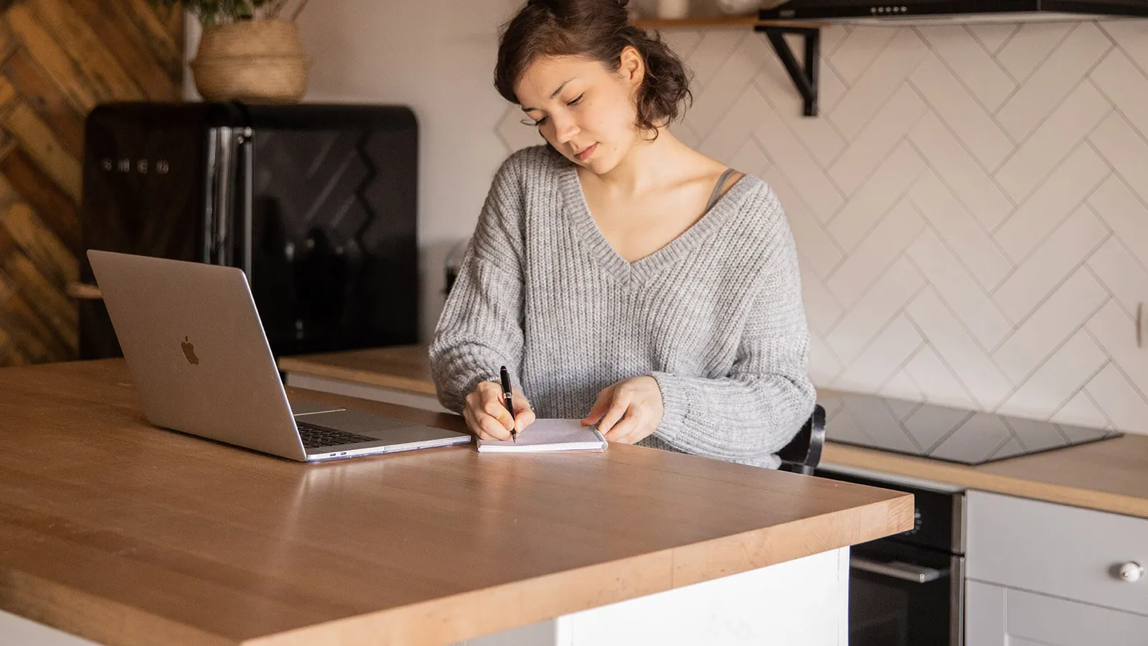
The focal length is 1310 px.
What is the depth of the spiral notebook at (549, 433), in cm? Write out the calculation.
Edges: (476, 440), (606, 440)
Physical size ≈ 15.6 cm
Size in pixels = 606 − 476 = 130 px
Distance = focal length × physical size ÷ size in pixels = 1310 × 15.6 ÷ 130 = 157.2 cm
